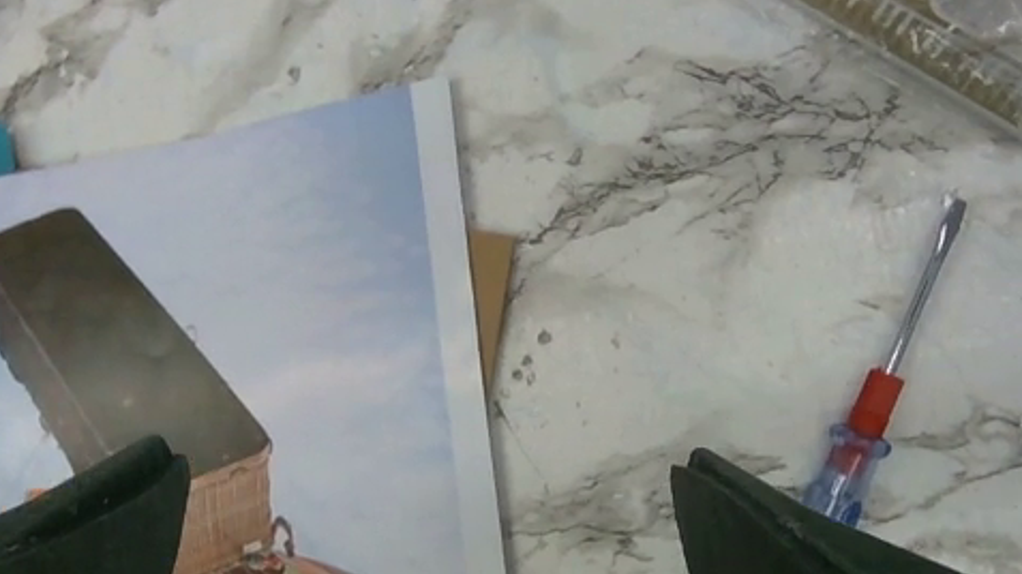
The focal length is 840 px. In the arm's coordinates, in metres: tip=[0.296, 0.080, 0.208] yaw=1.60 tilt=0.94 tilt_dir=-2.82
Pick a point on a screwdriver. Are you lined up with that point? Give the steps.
Screwdriver: pixel (860, 446)
Where the gripper would land if lowered straight down: (628, 411)
Offset right in the picture ≈ 0.082 m
Offset up in the picture ≈ -0.011 m
Picture right, in the arm's axes = (cos(yaw), sin(yaw)) = (cos(1.60), sin(1.60)) = (-0.029, 1.000)
Picture up, in the arm's axes = (-sin(yaw), cos(yaw)) = (-1.000, -0.029)
Move = offset right × picture right + offset up × picture up = 0.082 × (-0.029, 1.000) + (-0.011) × (-1.000, -0.029) = (0.009, 0.082) m
Target = tip + move = (0.296, 0.080) + (0.009, 0.082) = (0.305, 0.162) m
Distance to move = √(0.009² + 0.082²) = 0.082 m
Lined up (within 0.02 m)? 0.082 ≥ 0.02, so no
